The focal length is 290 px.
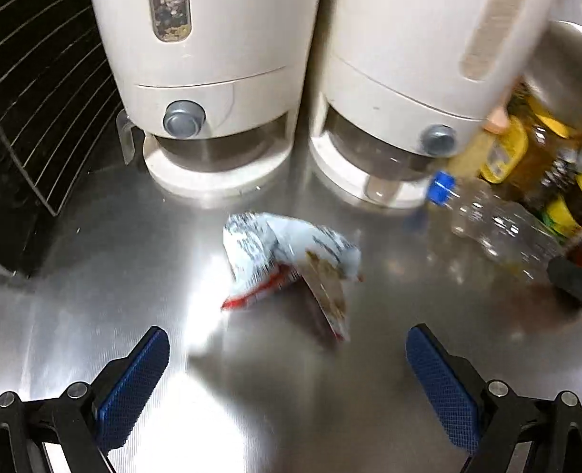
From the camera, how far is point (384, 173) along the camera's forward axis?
0.805 ft

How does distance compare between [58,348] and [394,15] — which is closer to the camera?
[394,15]

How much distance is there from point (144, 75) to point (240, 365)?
0.196 meters

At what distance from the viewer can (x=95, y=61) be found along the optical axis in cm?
22.1

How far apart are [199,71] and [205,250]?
0.133 meters

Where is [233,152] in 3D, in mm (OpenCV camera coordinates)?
(-48, -70, 236)

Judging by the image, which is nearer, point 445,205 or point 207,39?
point 207,39

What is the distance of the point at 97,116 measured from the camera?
0.265m

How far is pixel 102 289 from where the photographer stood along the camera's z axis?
0.641ft

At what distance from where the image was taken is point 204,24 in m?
0.115

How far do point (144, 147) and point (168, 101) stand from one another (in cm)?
12.1

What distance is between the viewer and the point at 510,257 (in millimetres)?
219

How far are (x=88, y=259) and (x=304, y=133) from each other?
0.807ft

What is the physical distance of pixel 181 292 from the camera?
204 mm

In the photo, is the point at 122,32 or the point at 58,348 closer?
the point at 122,32

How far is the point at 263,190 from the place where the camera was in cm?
25.8

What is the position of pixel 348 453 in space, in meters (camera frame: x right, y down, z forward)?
(0.040, 0.146, 0.156)
